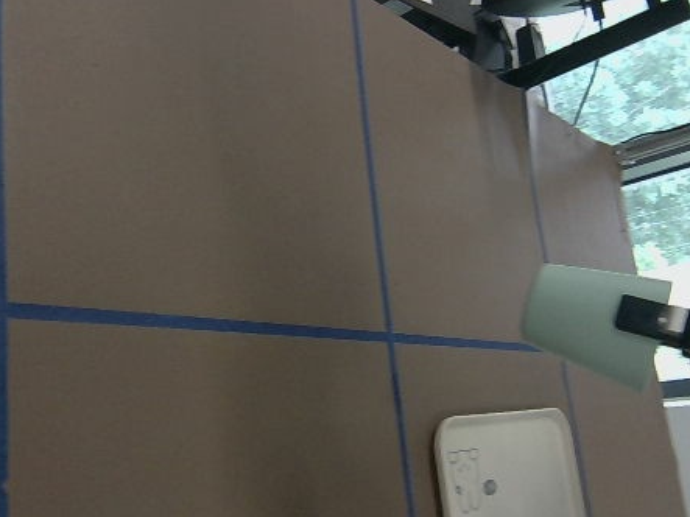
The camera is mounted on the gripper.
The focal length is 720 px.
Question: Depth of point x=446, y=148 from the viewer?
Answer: 94.9 centimetres

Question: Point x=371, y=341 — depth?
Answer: 73.0 centimetres

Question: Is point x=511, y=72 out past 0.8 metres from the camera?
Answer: yes

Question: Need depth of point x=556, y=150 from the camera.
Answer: 126.7 centimetres

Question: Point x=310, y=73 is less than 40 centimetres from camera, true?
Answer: no

